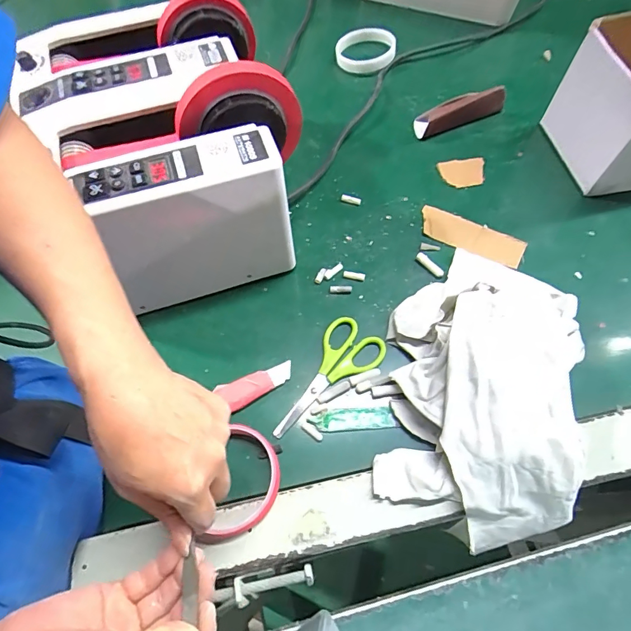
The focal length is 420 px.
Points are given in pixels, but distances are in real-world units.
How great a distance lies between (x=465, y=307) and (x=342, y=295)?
129 mm

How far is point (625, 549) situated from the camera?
0.337 m

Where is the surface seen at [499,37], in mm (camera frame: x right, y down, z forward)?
(291, -439, 670)

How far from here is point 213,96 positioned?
0.352 metres

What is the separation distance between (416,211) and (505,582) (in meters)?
0.363

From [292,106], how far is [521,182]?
297mm

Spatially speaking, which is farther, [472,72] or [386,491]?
[472,72]

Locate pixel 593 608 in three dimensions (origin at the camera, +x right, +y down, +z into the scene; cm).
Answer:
(21.0, 22.1, 32.0)

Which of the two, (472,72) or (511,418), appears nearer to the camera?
(511,418)

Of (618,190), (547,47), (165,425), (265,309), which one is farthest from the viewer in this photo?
(547,47)

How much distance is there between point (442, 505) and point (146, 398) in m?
0.246

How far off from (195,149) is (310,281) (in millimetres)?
174

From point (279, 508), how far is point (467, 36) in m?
0.682

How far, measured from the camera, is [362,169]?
1.682 feet

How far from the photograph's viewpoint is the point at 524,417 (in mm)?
322

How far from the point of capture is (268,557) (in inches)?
12.86

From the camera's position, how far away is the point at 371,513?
13.28 inches

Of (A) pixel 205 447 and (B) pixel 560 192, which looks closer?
(A) pixel 205 447

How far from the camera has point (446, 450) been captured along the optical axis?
1.088ft

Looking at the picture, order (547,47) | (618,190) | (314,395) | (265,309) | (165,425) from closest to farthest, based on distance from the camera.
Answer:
(165,425) → (314,395) → (265,309) → (618,190) → (547,47)

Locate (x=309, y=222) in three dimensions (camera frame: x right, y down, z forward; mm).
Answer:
(-7, -106, 485)

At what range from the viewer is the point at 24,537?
27.0 centimetres

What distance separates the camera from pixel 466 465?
0.326m
